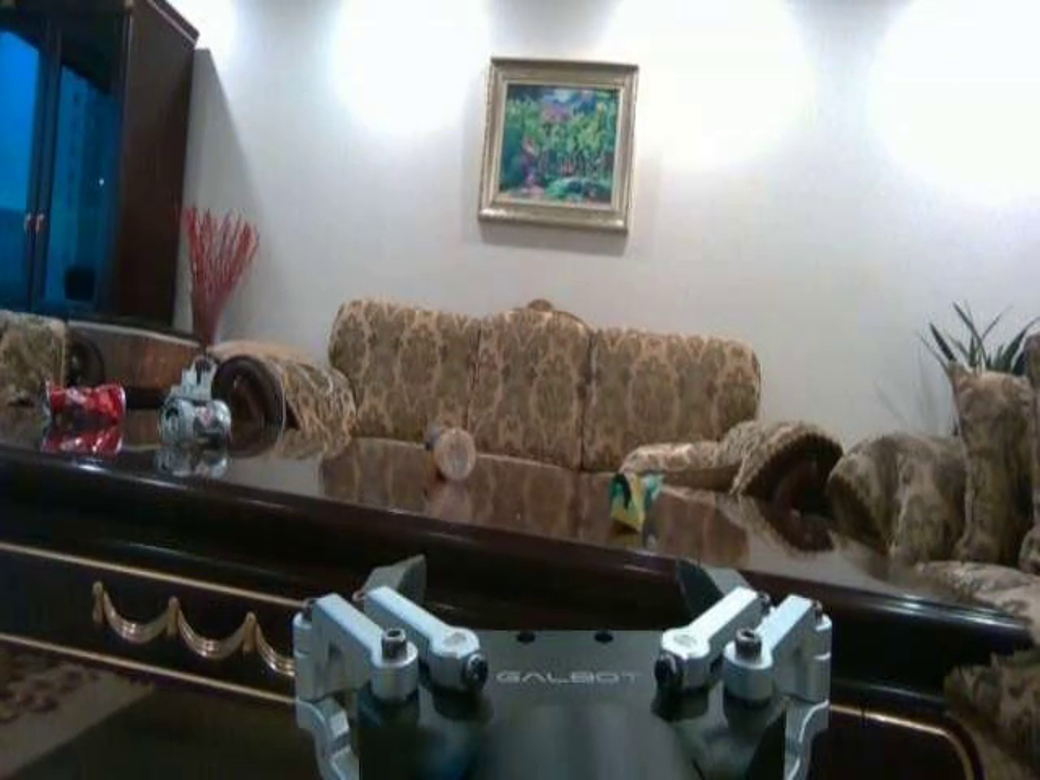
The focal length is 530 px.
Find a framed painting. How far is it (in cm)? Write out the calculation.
Pixel: (561, 117)
Opposite edges: (484, 137), (633, 148)
Span in the image = √((633 − 484)² + (148 − 137)²) = 149 px
Real span ≈ 76.6 cm
Depth = focal length × real span / span in the image = 530 × 76.6 / 149 = 272.5 cm
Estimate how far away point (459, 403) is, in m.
2.383
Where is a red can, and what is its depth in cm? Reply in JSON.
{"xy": [103, 402], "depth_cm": 100.4}
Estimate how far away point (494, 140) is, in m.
2.734
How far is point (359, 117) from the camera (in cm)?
285.8
